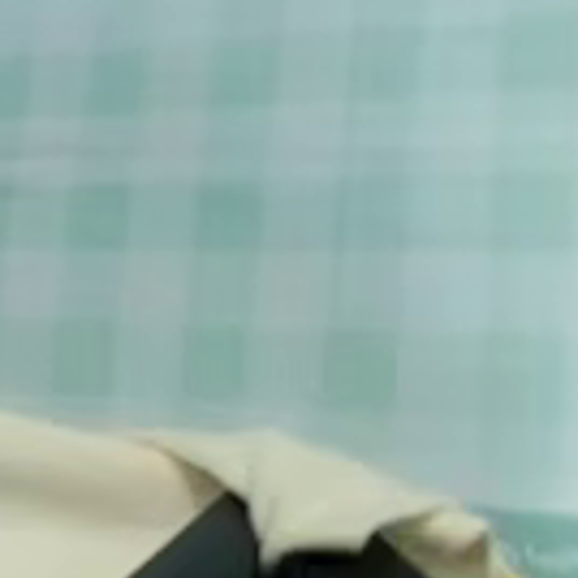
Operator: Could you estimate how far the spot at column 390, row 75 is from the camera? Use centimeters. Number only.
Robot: 50.9
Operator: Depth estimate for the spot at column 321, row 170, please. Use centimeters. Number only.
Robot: 51.3
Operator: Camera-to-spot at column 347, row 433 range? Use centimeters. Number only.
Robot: 47.9
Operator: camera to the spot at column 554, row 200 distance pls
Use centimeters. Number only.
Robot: 47.0
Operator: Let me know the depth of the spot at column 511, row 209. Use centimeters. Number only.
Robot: 47.6
